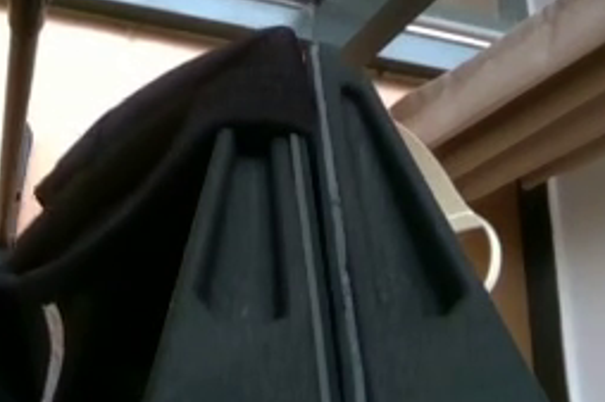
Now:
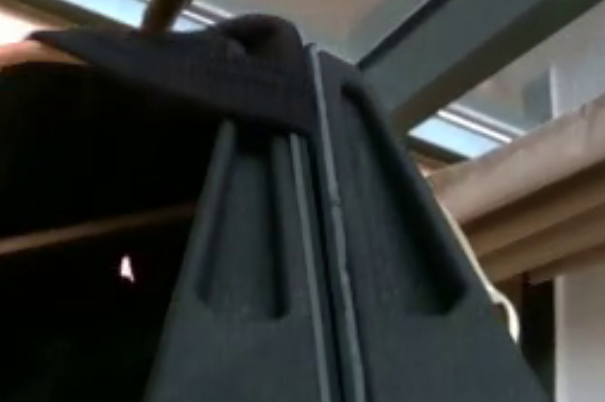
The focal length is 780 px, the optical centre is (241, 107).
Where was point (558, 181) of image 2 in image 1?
[531, 90]
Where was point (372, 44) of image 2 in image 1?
out of view
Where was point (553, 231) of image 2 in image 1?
[535, 139]
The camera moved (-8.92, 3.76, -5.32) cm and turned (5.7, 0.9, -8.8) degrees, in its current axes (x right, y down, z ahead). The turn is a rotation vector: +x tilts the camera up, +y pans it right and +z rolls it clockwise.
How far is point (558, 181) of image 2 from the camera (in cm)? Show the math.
Match in image 1: (531, 90)
Lens distortion: small
With the camera's turn undone = (531, 90) rotated by (-5.7, -0.9, 8.8) degrees = (512, 211)
Parallax in x = 512 - 558 = -46 px
Pixels from centre = 512 - 241 = 271 px
Depth = (focal length · move right - pixels from centre · move ahead) / parallax = (780 · (-8.92) - 271 · (-5.32)) / (-46) = (-6957.6 - (-1441.72)) / (-46) = -5515.88 / (-46) = 119.9 cm
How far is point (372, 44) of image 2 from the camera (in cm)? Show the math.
Match in image 1: out of view, so can't triangulate
Depth ≈ 150.5 cm
